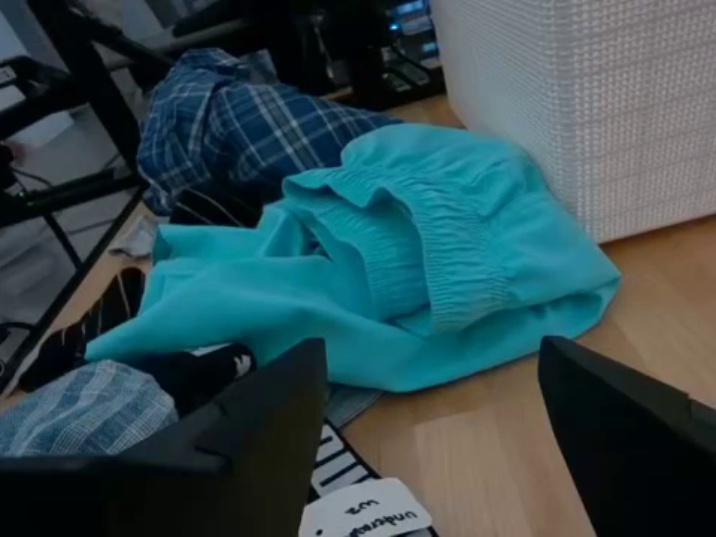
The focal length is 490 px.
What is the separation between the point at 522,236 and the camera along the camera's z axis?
27.1cm

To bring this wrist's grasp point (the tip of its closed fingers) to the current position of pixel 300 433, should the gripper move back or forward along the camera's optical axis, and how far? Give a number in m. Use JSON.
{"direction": "back", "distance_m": 0.024}

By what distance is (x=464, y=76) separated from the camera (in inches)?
17.02

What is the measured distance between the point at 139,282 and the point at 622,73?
405mm

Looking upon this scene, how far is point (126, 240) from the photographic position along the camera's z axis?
58.8cm

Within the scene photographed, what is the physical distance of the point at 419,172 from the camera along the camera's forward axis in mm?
302

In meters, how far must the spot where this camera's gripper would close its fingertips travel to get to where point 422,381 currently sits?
0.174

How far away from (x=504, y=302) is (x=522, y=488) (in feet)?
0.305

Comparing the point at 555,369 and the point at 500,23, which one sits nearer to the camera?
the point at 555,369

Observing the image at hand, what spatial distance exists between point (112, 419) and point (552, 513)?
18.7 centimetres

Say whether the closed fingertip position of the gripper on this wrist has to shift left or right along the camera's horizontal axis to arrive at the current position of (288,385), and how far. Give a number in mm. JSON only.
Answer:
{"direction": "left", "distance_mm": 28}

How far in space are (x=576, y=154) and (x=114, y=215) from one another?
0.762m

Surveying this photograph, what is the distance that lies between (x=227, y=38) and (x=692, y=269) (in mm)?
1061

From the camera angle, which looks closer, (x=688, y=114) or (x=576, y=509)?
(x=576, y=509)

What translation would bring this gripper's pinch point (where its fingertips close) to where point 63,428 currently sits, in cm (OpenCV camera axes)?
(-12.4, 4.0, 7.3)

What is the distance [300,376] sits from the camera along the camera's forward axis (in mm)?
84

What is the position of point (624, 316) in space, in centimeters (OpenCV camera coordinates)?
(16.0, 2.9, 27.9)

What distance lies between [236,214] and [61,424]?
351 millimetres

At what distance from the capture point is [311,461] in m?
0.092

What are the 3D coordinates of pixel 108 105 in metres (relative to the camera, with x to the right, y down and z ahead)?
(-0.349, -0.229, 0.694)

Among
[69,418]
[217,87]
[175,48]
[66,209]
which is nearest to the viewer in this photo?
[69,418]

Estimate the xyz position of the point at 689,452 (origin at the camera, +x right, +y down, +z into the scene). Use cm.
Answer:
(4.2, 2.3, 5.8)

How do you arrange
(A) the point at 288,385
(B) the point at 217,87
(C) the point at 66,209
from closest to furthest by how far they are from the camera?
1. (A) the point at 288,385
2. (B) the point at 217,87
3. (C) the point at 66,209

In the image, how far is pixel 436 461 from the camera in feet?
0.800

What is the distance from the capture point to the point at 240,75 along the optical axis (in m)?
0.639

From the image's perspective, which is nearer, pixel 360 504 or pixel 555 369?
pixel 555 369

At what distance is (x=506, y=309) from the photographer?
28.0 cm
